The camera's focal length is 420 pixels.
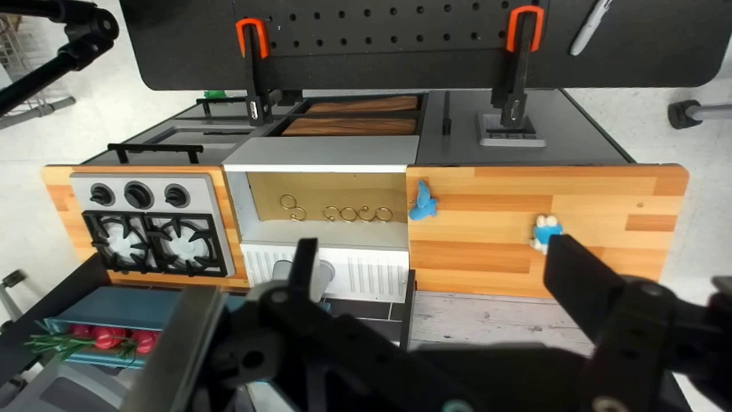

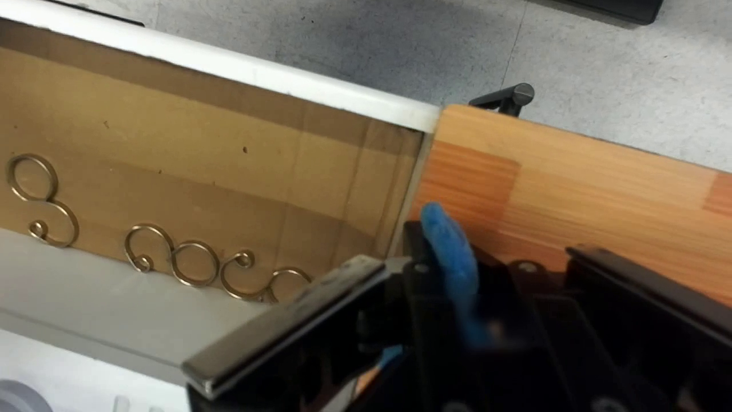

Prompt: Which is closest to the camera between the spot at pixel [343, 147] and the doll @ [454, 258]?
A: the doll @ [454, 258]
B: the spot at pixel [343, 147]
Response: A

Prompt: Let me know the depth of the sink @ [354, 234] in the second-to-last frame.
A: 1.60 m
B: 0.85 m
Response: B

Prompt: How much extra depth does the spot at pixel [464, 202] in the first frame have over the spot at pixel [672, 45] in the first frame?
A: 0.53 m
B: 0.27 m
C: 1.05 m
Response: B

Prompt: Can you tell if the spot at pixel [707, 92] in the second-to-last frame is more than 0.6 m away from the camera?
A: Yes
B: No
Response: A

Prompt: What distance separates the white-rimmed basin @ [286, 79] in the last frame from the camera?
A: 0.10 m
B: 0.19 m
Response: B

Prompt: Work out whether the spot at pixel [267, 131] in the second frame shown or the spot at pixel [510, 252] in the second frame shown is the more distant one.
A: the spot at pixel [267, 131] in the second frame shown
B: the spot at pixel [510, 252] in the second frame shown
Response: A

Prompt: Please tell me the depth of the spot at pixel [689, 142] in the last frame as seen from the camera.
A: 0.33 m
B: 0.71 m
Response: B

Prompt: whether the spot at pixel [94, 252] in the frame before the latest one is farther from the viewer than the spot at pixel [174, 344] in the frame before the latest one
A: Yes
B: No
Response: A

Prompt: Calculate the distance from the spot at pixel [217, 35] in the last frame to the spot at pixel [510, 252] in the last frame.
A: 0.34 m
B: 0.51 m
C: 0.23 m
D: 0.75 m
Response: D

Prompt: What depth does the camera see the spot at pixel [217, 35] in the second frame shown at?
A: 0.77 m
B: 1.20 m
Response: A

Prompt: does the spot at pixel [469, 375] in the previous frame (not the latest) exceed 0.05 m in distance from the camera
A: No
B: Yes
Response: B

